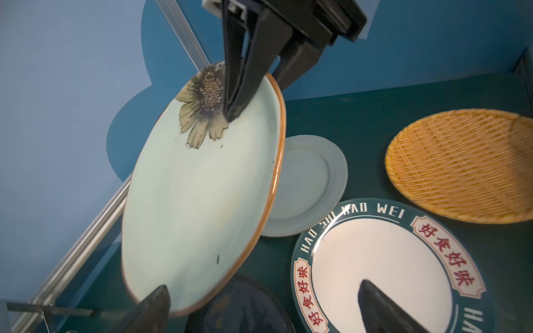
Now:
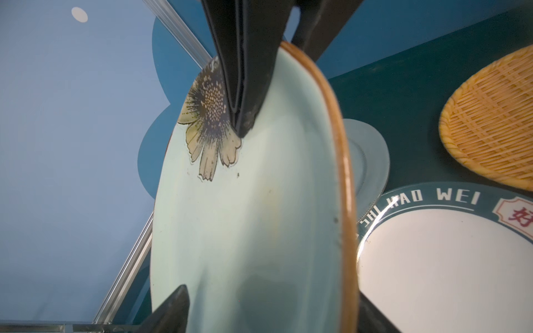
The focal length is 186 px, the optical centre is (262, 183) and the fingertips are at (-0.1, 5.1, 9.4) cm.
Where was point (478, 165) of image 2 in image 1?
[406, 190]
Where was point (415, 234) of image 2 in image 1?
[358, 236]
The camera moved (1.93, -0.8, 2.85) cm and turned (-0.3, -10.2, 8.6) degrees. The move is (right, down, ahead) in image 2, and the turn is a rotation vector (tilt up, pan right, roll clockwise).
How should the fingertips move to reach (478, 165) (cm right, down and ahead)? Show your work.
Match in image 1: (406, 190)
Lens distortion: small
Without the rotation = (406, 190) rotated by (0.3, 10.2, -8.6) degrees = (467, 162)
Disparity in x = 467 − 478 = -11 px
Pixels from centre = 467 − 262 = 205 px
Depth = (focal length × move right − pixels from centre × move ahead) / disparity = (186 × 1.93 − 205 × 2.85) / (-11) = (358.98 − 584.25) / (-11) = -225.27 / (-11) = 20.5 cm
Right of the camera = (x − centre x) × depth / focal length = (478 − 262) × 20.5 / 186 = 23.8 cm
Down from the camera = (y − centre y) × depth / focal length = (165 − 183) × 20.5 / 186 = -2.0 cm
From the fingertips = (right, down, depth) − fingertips = (23.8, -2.0, 20.5) − (-0.1, 5.1, 9.4) = (23.9, -7.1, 11.1) cm
Would the fingertips close on that exact spot? no
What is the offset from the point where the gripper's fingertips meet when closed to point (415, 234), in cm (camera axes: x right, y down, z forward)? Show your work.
Match in image 1: (358, 236)
Lens distortion: small, but non-square pixels can throw off triangulation
Depth ≈ 20.8 cm
Right of the camera ≈ 17.2 cm
Down from the camera ≈ 5.3 cm
From the fingertips = (right, down, depth) − fingertips = (17.2, 5.3, 20.8) − (-0.1, 5.1, 9.4) = (17.3, 0.2, 11.4) cm
Would the fingertips close on that exact spot? no
